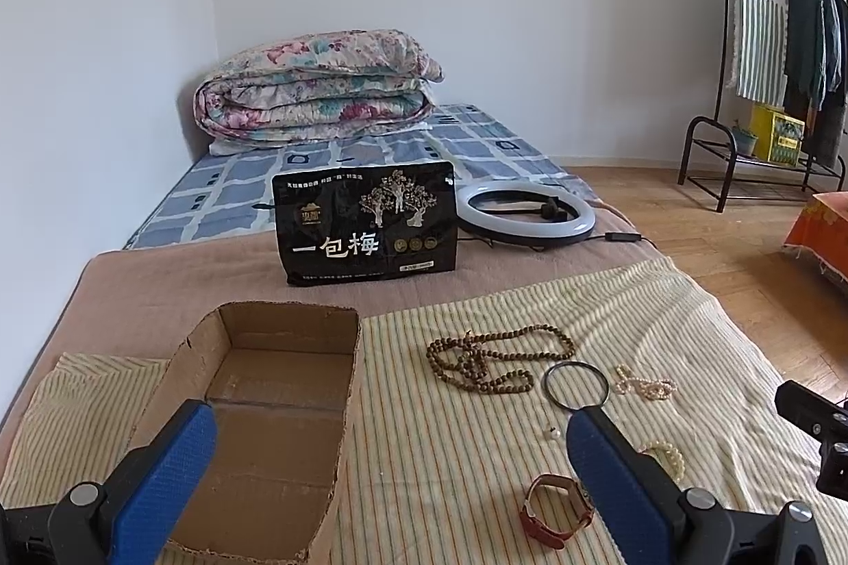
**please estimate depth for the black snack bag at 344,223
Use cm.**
The black snack bag at 344,223 appears at a camera distance of 53.8 cm.

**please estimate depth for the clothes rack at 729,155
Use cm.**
The clothes rack at 729,155 appears at a camera distance of 136.2 cm.

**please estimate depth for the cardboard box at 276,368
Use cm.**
The cardboard box at 276,368 appears at a camera distance of 42.9 cm.

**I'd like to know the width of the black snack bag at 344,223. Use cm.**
Side to side, the width of the black snack bag at 344,223 is about 14.7 cm.

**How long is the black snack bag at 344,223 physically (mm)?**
The object referred to as the black snack bag at 344,223 is roughly 233 mm long.

